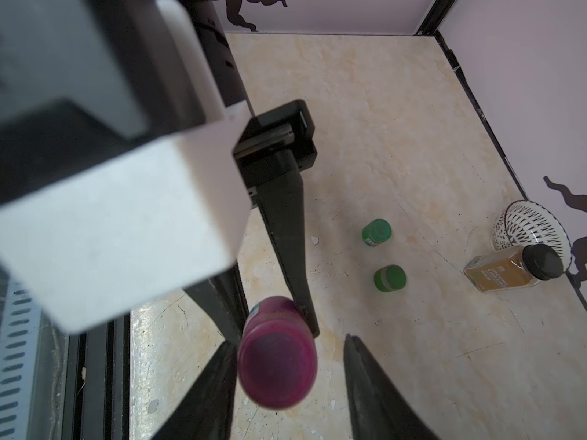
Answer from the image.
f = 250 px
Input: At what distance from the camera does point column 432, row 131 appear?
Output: Estimated at 516 millimeters.
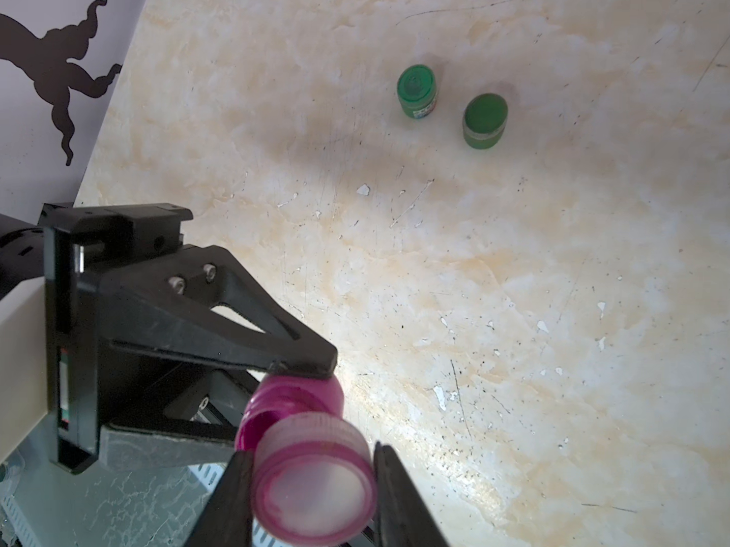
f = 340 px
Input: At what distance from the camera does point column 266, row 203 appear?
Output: Estimated at 396 millimeters.
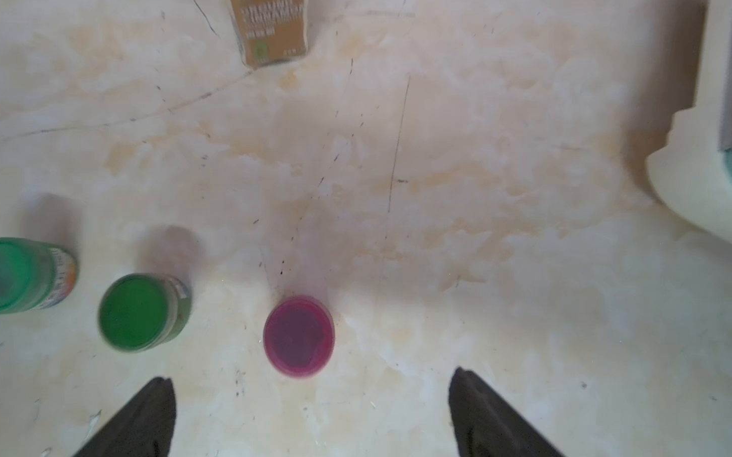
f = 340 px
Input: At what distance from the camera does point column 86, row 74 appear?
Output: Estimated at 179 millimeters.
